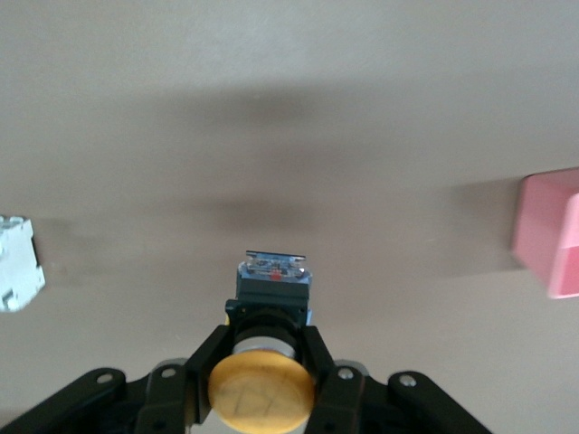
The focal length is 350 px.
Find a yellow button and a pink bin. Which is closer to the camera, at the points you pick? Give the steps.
Yellow button: pixel (261, 390), depth ≈ 12.3 cm
Pink bin: pixel (552, 235), depth ≈ 32.0 cm
Compare the depths: 12.3 < 32.0
Closer: yellow button
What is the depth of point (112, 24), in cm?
27.8
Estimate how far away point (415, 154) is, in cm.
33.8
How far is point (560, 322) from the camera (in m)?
0.44
